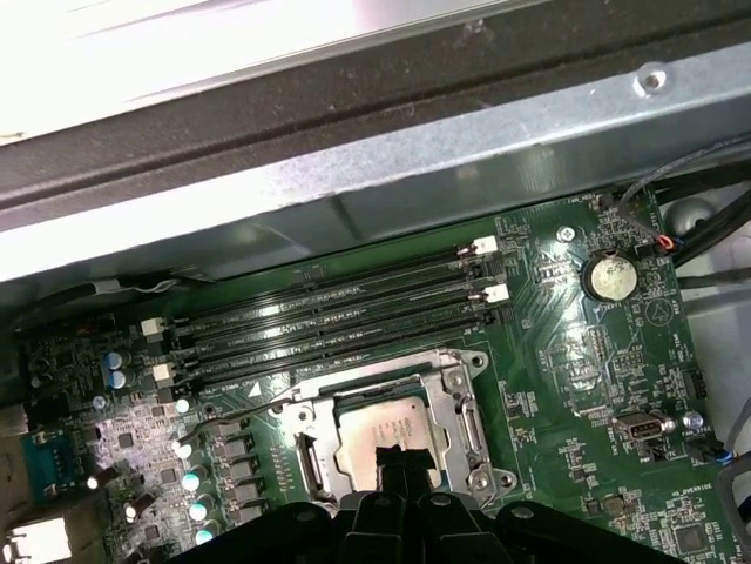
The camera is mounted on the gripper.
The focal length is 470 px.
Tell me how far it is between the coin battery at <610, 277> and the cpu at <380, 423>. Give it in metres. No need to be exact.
0.12 metres.
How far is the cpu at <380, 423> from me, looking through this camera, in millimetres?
204 millimetres.
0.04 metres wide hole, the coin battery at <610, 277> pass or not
Yes.
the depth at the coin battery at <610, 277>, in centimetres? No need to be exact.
20 centimetres.
